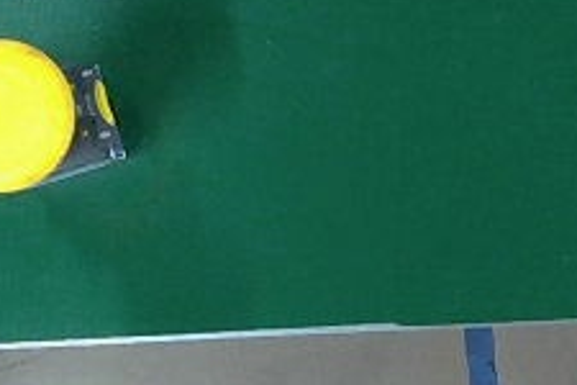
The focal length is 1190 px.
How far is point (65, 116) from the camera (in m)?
0.309
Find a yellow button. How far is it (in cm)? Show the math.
Position in the image: (1, 124)
Opposite edges: (1, 39), (1, 191)
Apparent span = 191 - 39 = 152 px
True span: about 3.9 cm
Distance from the camera = focal length * true span / apparent span = 1190 * 3.9 / 152 = 30.5 cm
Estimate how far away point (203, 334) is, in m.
0.367
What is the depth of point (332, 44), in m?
0.361
